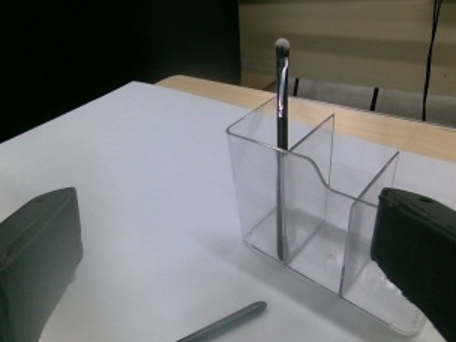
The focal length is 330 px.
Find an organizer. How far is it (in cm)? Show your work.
Pixel: (353, 155)
Edges: (302, 275), (376, 116)
Size in the image = √((376 − 302)² + (275 − 116)²) = 175 px
Actual size ≈ 11.3 cm
Depth = focal length × actual size / size in the image = 330 × 11.3 / 175 = 21.3 cm
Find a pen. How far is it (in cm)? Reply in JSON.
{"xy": [212, 330], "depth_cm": 20.5}
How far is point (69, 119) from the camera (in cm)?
53.6
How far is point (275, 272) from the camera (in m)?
0.23
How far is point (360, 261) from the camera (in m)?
0.18
